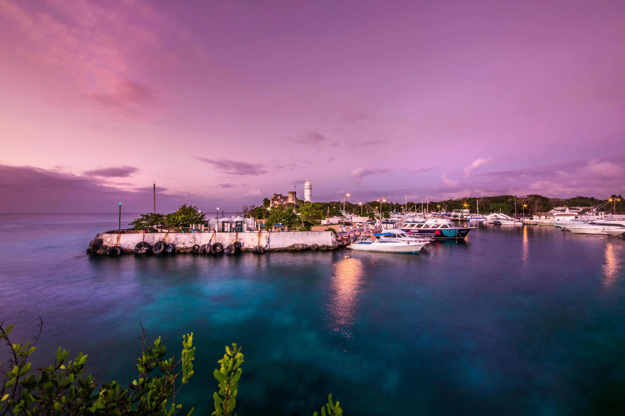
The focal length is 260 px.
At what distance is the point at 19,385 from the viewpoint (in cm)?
1204

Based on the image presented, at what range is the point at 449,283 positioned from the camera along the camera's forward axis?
1047 inches

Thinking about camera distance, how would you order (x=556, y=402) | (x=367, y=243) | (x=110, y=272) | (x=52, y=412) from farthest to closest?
(x=367, y=243), (x=110, y=272), (x=556, y=402), (x=52, y=412)

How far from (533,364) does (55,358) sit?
25.8 m

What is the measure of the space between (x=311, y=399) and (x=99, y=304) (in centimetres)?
2001

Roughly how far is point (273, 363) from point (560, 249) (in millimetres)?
53950

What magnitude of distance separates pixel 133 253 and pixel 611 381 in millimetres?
49513

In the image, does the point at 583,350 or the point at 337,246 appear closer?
the point at 583,350

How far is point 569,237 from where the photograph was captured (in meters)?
59.6

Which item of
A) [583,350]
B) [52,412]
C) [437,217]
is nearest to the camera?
[52,412]

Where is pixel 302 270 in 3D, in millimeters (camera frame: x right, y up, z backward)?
(-1227, -7611, -31107)

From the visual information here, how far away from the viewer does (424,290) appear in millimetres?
24265

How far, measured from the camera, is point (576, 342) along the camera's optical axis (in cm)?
1514

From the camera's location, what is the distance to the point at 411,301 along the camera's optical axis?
71.5ft

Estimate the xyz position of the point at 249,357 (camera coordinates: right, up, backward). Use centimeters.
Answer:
(-335, -802, -1378)

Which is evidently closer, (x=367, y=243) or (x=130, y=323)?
(x=130, y=323)

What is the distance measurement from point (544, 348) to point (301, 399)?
1373cm

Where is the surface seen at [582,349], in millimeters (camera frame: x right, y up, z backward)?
(14679, -7779, -14446)

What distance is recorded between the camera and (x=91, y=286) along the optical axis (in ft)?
84.0

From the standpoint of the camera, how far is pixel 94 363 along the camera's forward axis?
1300 cm

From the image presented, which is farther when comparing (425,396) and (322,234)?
(322,234)

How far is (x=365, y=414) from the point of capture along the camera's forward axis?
1026 cm

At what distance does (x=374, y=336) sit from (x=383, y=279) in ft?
41.6
